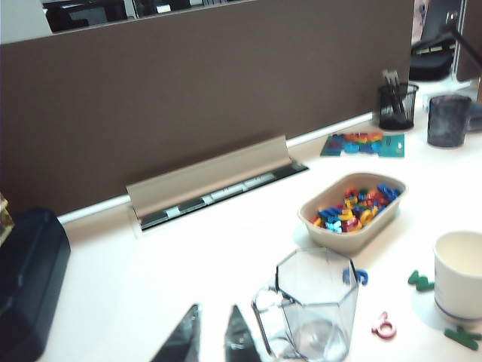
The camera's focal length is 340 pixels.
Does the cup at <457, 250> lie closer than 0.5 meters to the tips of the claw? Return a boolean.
True
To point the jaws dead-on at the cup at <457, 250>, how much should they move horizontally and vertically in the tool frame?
Right: 0.244 meters / down: 0.176 meters
